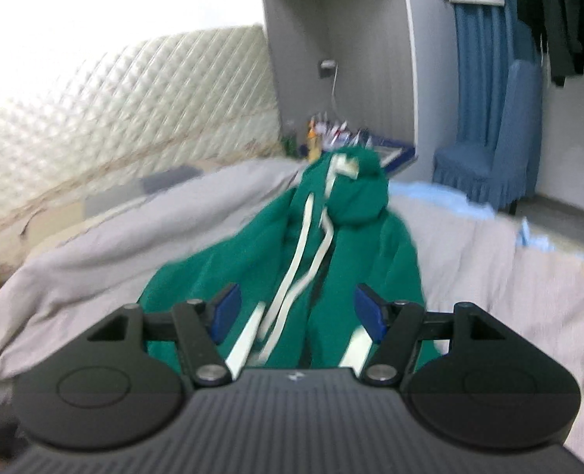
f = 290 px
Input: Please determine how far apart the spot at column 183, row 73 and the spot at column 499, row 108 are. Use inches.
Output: 70 inches
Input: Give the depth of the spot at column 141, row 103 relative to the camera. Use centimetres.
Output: 73 centimetres
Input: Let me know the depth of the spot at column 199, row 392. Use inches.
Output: 2 inches
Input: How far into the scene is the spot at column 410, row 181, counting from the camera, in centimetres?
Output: 121 centimetres
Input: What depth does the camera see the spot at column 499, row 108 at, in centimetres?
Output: 133 centimetres
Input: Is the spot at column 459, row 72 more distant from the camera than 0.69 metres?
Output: Yes
